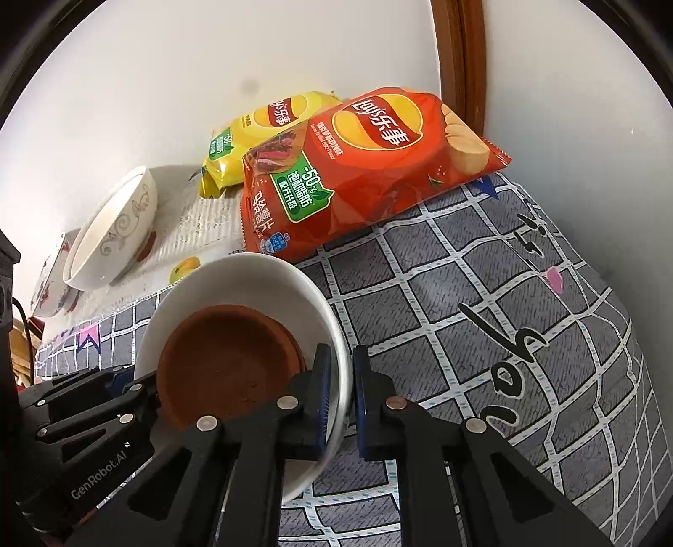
- the brown clay dish at (227, 362) z-depth (metres): 0.12
- 3D distance between the brown clay dish at (227, 362) and the yellow chip bag at (261, 130) (metres): 0.23
- the red chip bag at (361, 169) observed depth (metres): 0.15
- the surface at (140, 380) camera range (metres): 0.10
- distant one of the surface at (236, 432), the yellow chip bag at (261, 130): yellow chip bag at (261, 130)
- camera-nearest of the surface at (339, 500) and the surface at (467, 357): surface at (339, 500)
- depth of the surface at (297, 324) (metres): 0.13
- estimated 3D distance, the surface at (140, 380) to the surface at (467, 357) (metres): 0.17
